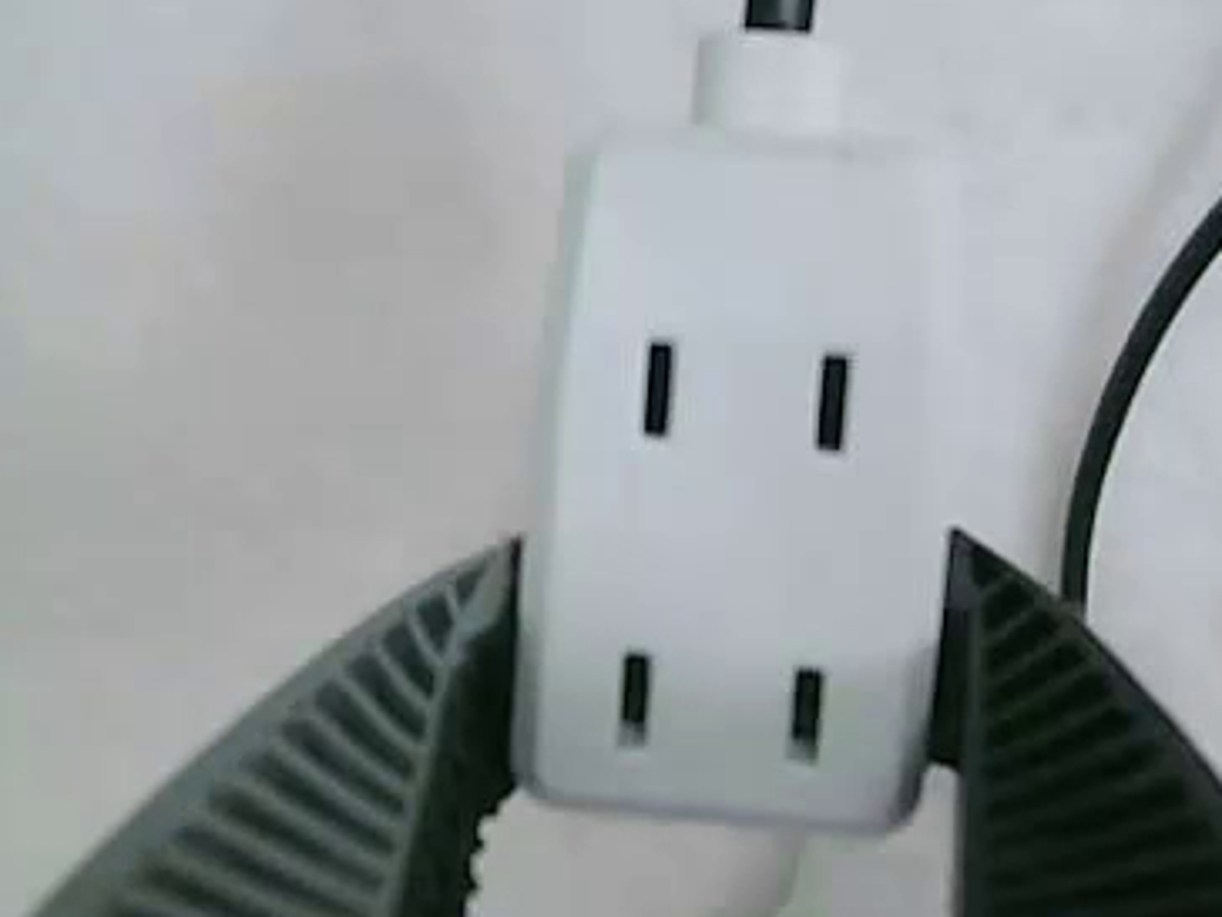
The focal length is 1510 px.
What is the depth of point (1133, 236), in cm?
18.6
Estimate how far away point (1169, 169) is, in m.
0.184
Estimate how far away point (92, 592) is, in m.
0.212
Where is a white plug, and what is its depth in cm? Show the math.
Position in the image: (733, 559)
Opposite edges: (710, 814), (787, 35)
Span in the image = √((787 - 710)² + (814 - 35)²) = 783 px
Physical span ≈ 5.9 cm
Distance = focal length × physical span / span in the image = 1510 × 5.9 / 783 = 11.4 cm
